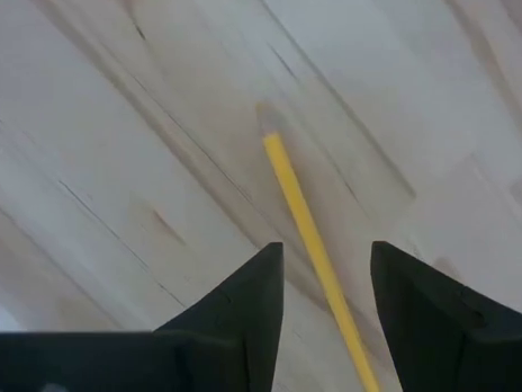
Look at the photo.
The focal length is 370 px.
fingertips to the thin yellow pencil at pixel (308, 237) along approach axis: 0.056 m
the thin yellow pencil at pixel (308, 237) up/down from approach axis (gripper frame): down by 0.024 m
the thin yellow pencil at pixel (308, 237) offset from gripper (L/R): left by 0.003 m
